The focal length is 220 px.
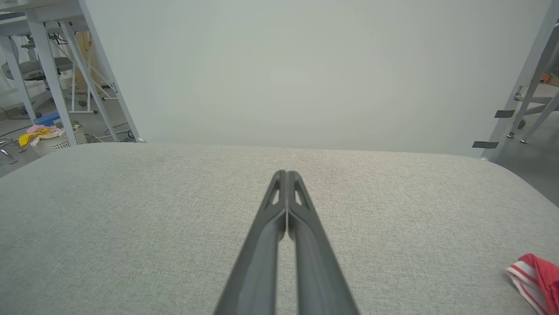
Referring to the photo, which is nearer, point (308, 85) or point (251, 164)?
point (251, 164)

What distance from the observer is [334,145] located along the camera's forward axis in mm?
684

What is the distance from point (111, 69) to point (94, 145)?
32.2cm

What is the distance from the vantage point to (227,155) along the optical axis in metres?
0.445

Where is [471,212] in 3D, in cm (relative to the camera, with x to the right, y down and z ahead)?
(26.0, 7.6, 28.0)

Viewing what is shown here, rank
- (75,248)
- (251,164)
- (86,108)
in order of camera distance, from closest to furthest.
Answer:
(75,248)
(251,164)
(86,108)

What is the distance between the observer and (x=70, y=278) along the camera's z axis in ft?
0.747

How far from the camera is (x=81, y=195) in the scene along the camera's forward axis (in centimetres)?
34.5

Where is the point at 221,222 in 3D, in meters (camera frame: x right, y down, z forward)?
(-0.075, 0.086, 0.280)

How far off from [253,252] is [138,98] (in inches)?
34.46

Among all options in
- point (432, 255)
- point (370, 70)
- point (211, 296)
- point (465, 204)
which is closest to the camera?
point (211, 296)

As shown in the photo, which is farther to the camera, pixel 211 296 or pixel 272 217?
pixel 211 296

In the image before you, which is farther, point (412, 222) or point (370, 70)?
point (370, 70)

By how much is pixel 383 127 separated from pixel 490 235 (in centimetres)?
41.8

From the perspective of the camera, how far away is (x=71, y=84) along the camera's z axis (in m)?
2.366

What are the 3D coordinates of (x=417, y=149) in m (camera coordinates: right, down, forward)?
(0.417, -0.021, 0.638)

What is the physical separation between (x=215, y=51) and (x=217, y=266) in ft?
1.876

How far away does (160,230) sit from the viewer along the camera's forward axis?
0.273 metres

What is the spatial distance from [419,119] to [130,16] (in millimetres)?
877

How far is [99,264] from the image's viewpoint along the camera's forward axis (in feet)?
0.787

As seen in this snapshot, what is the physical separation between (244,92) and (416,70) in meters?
0.467

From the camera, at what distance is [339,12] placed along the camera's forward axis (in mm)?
498

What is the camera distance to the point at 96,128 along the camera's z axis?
168.8 centimetres
